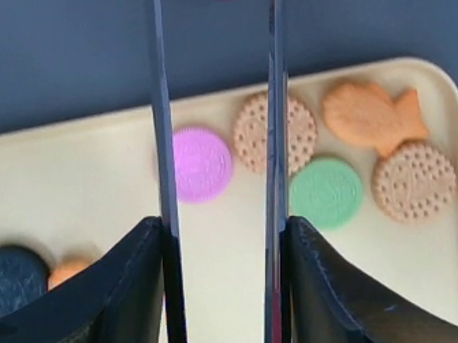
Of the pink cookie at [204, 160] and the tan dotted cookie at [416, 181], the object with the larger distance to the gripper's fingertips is the tan dotted cookie.
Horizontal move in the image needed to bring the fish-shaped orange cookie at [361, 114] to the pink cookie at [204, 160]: left.
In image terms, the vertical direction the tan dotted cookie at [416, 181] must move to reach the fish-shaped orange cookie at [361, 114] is up.
